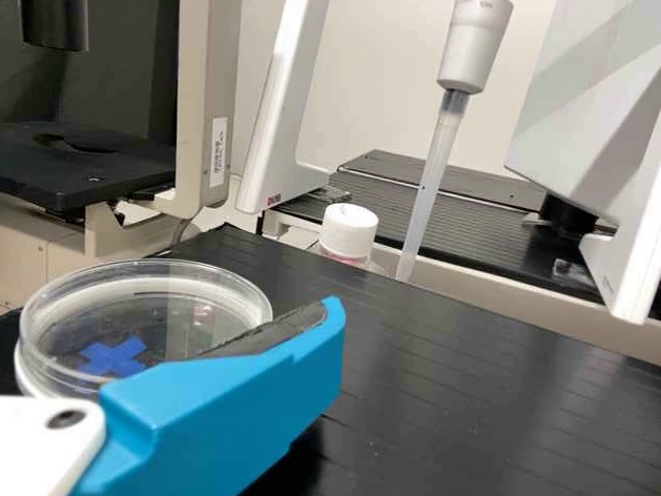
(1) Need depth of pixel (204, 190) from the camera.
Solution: 329 millimetres
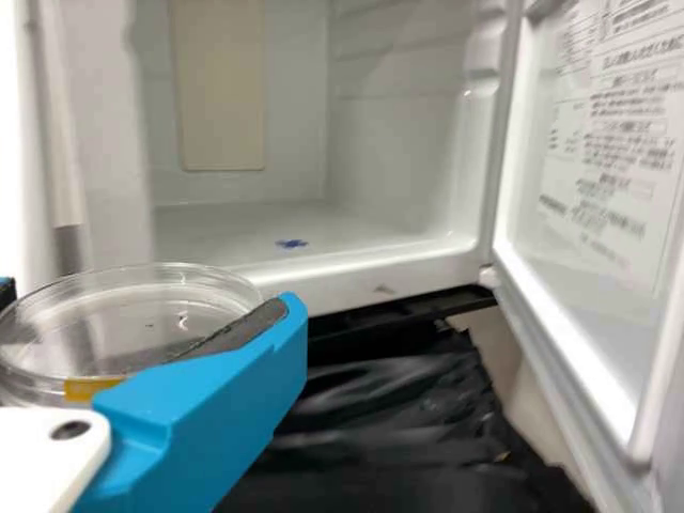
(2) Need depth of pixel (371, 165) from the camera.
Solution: 470 millimetres
